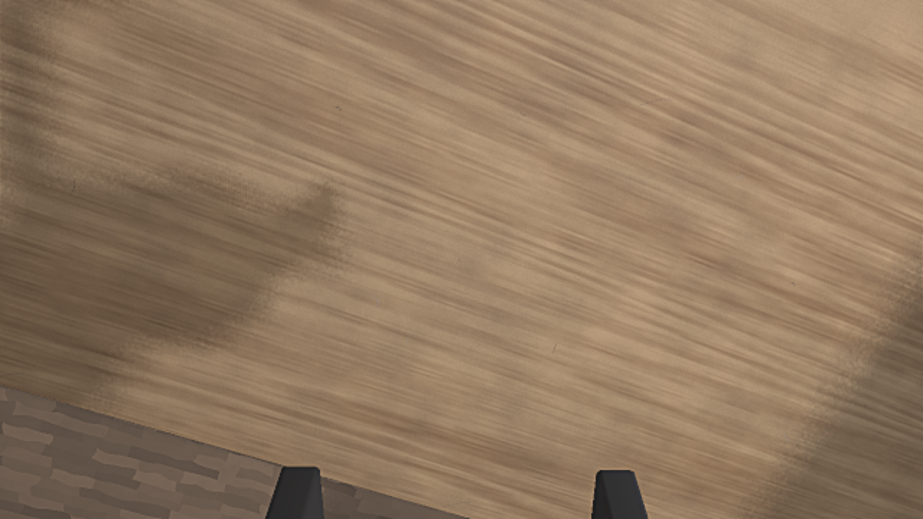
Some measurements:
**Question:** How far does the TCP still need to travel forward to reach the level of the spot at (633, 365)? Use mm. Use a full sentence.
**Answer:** In the gripper's forward direction, the gap from the tips to the spot at (633, 365) measures 334 millimetres.

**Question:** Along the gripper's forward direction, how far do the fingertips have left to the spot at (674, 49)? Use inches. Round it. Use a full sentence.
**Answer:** Ignoring sideways offset, the spot at (674, 49) is ahead of the fingertips along the gripper's pointing direction by 14 inches.

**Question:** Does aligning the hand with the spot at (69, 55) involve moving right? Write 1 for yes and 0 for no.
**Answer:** 0

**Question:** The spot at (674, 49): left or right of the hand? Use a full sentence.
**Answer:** In this image, the spot at (674, 49) sits on the gripper's right.

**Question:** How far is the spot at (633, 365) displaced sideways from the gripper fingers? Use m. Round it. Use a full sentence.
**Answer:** With respect to the gripper tips, the lateral displacement of the spot at (633, 365) is 0.12 metres right.

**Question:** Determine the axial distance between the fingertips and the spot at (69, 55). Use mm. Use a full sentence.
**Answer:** Measured along the approach axis, the fingertips are short of the spot at (69, 55) by 323 millimetres.

